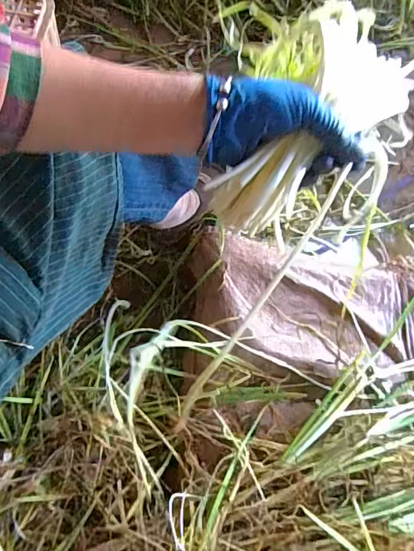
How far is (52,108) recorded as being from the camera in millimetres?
287

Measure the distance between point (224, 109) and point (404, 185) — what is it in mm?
692

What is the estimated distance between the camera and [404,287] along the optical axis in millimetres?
713

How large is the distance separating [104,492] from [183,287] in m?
0.302

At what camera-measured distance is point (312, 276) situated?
0.694 m

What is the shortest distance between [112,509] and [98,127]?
477 mm

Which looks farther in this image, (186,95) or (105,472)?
(105,472)

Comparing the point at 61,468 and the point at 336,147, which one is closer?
the point at 336,147

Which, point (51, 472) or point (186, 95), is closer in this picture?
point (186, 95)

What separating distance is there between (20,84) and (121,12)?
2.552ft

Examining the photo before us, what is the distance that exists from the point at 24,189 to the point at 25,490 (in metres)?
0.415

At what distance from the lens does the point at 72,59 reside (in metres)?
0.284

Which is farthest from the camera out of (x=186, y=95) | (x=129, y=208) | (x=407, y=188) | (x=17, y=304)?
(x=407, y=188)

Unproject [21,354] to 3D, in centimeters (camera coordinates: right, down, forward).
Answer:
(-19.1, 7.7, 45.1)

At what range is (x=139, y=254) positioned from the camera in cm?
75.6

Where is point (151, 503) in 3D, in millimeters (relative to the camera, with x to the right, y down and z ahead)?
(-75, 272, 599)

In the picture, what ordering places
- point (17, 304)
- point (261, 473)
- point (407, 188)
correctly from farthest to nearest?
point (407, 188), point (261, 473), point (17, 304)

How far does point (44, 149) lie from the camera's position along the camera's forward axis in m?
0.309

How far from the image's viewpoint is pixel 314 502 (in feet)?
1.947

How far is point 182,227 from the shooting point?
0.741m

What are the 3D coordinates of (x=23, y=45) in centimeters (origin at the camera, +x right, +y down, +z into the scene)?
(-12.5, -15.7, 26.8)

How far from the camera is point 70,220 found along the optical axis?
0.431 metres
